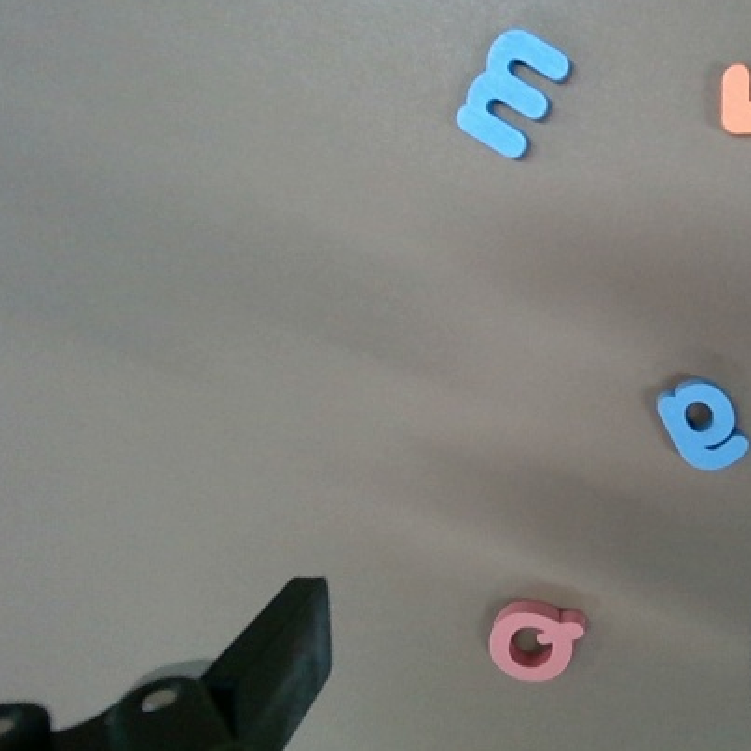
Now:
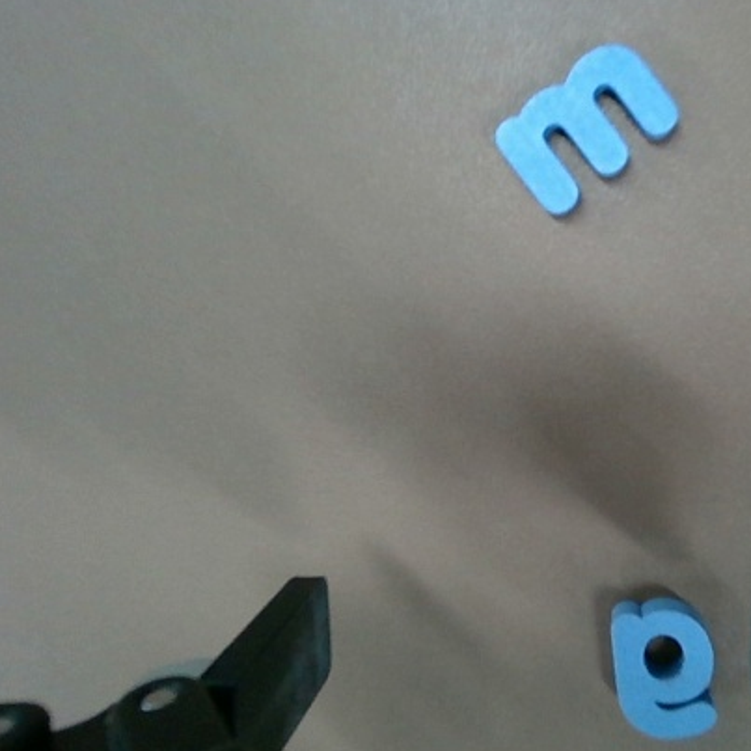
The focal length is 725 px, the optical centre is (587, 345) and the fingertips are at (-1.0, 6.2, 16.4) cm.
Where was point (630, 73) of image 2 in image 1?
[526, 44]
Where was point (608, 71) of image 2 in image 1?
[511, 49]
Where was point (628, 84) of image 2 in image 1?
[528, 53]
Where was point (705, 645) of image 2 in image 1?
[723, 399]
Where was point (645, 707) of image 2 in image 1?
[700, 452]
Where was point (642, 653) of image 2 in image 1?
[684, 419]
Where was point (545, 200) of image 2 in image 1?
[505, 151]
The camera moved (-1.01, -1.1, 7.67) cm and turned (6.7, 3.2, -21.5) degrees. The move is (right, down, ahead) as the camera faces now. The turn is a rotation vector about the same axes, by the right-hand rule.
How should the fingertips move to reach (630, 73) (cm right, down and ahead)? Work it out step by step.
In image 1: (526, 44)
Lens distortion: small
Without the rotation = (526, 44) rotated by (-6.7, -3.2, 21.5) degrees = (584, 128)
Parallax in y = 128 - 73 = 55 px
Pixels from centre = 128 - 345 = -217 px
Depth = (focal length · move down - pixels from centre · move ahead) / parallax = (725 · (-1.1) - (-217) · 7.67) / 55 = (-797.5 - (-1664.39)) / 55 = 866.89 / 55 = 15.8 cm
Right of the camera = (x - centre x) · depth / focal length = (630 - 587) · 15.8 / 725 = 0.9 cm
Down from the camera = (y - centre y) · depth / focal length = (73 - 345) · 15.8 / 725 = -5.9 cm
Offset = (right, down, depth) - fingertips = (0.9, -5.9, 15.8) - (-1.0, 6.2, 16.4) = (1.9, -12.1, -0.6) cm
Between the fingers? no
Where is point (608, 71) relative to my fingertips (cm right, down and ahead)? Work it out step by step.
In image 1: (511, 49)
Lens distortion: small
Without the rotation = (511, 49) rotated by (-6.7, -3.2, 21.5) degrees = (569, 127)
Parallax in y = 127 - 71 = 56 px
Pixels from centre = 127 - 345 = -218 px
Depth = (focal length · move down - pixels from centre · move ahead) / parallax = (725 · (-1.1) - (-218) · 7.67) / 56 = (-797.5 - (-1672.06)) / 56 = 874.56 / 56 = 15.6 cm
Right of the camera = (x - centre x) · depth / focal length = (608 - 587) · 15.6 / 725 = 0.5 cm
Down from the camera = (y - centre y) · depth / focal length = (71 - 345) · 15.6 / 725 = -5.9 cm
Offset = (right, down, depth) - fingertips = (0.5, -5.9, 15.6) - (-1.0, 6.2, 16.4) = (1.5, -12.1, -0.8) cm
Between the fingers? no
